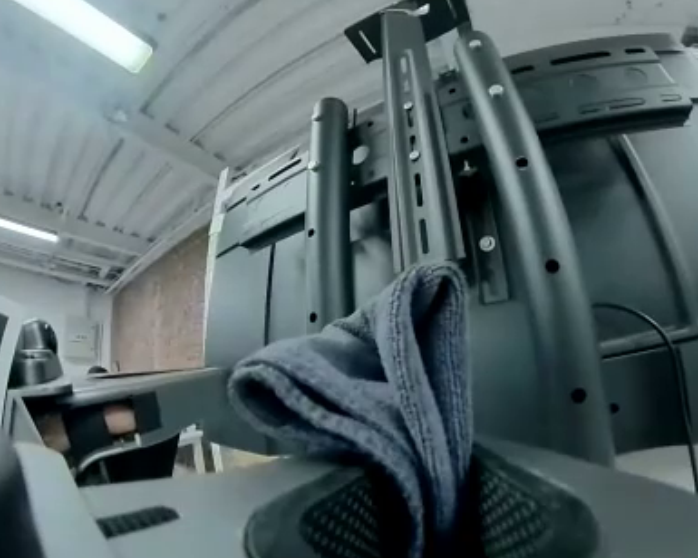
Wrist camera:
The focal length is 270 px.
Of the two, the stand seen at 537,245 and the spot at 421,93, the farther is the spot at 421,93.
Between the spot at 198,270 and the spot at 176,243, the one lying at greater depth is the spot at 176,243.
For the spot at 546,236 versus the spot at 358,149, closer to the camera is the spot at 546,236.
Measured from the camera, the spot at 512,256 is 254 millimetres away.
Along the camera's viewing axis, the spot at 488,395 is 229 millimetres out.
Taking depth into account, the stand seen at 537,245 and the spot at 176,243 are 3718 millimetres apart.
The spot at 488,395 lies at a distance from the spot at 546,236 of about 164 millimetres.
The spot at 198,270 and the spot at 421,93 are 2821 millimetres apart.
